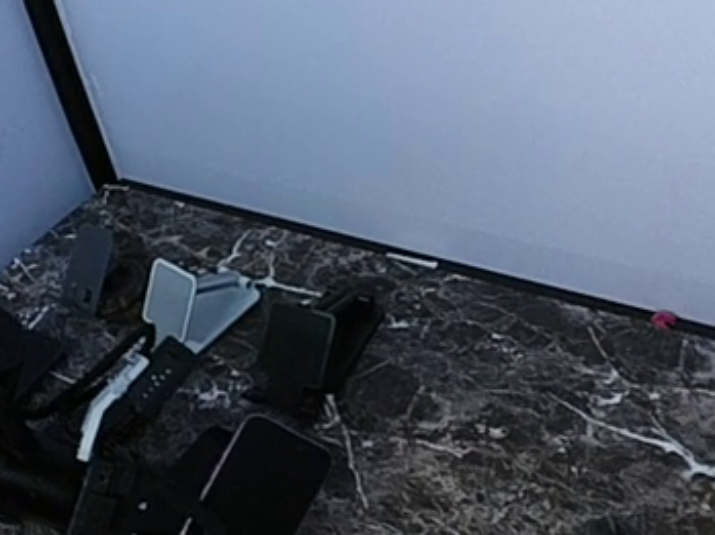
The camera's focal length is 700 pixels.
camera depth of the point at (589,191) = 0.63 metres.
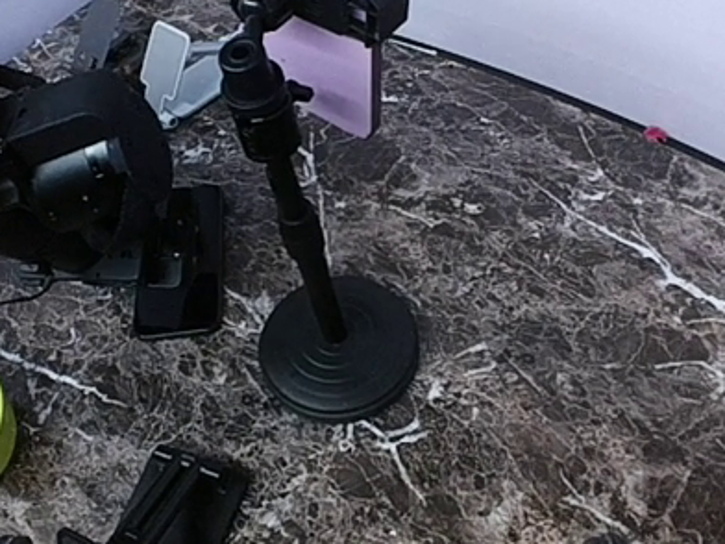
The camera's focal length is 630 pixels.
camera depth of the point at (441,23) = 0.65 metres.
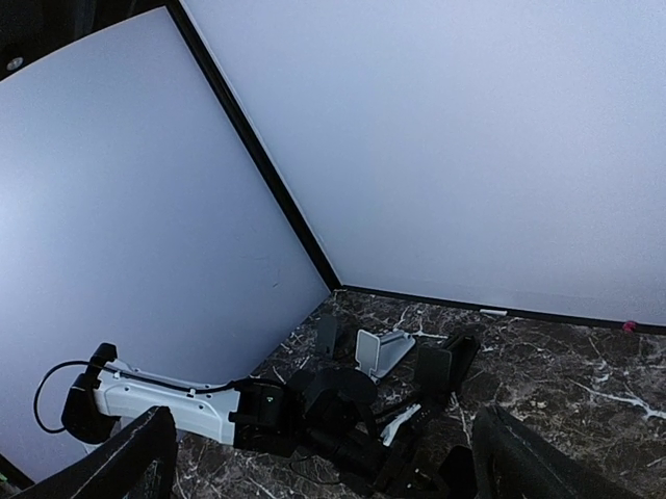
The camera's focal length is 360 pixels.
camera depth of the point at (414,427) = 0.41 metres.
